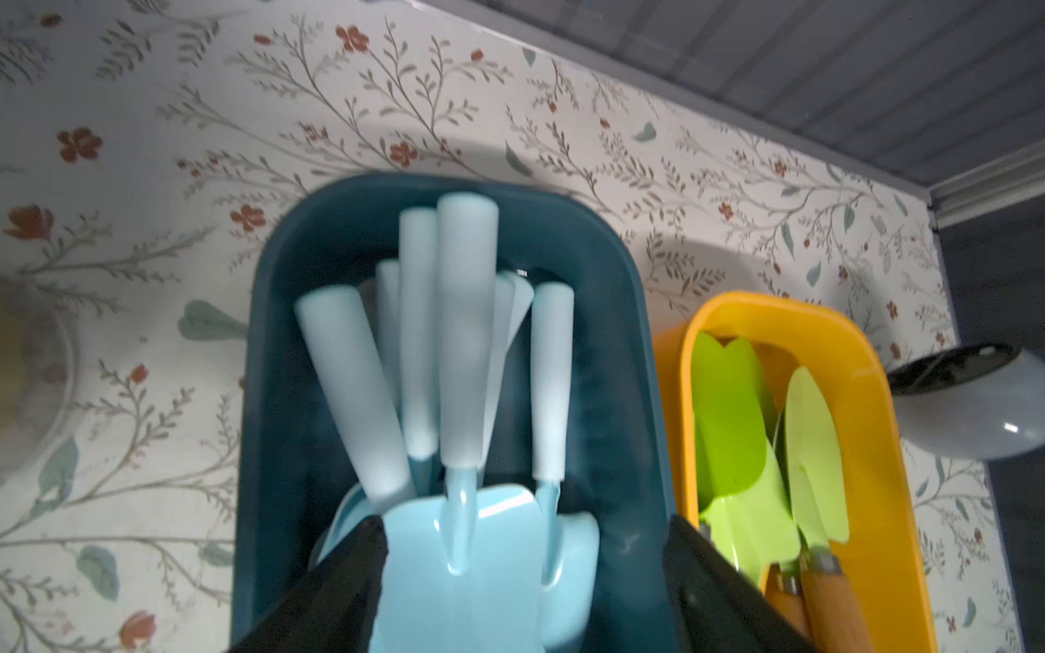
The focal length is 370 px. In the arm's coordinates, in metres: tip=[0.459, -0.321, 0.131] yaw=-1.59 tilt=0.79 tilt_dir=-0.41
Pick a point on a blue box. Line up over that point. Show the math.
Blue box: pixel (622, 338)
Where the gripper would land: (468, 493)
Error right in the picture ≈ 0.079 m
Error up in the picture ≈ 0.066 m
Picture right, in the arm's axes = (cos(yaw), sin(yaw)) = (cos(-1.59), sin(-1.59)) = (-0.019, -1.000)
Picture up, in the arm's axes = (-sin(yaw), cos(yaw)) = (1.000, -0.019)
Move = error right * picture right + error up * picture up = 0.079 * (-0.019, -1.000) + 0.066 * (1.000, -0.019) = (0.064, -0.080) m
Goal = tip + move = (0.459, -0.321) + (0.064, -0.080) = (0.523, -0.401) m
Length of the move = sqrt(0.064^2 + (-0.080)^2) = 0.102 m
Lined up before the move (within 0.02 m)? 0.102 >= 0.02, so no
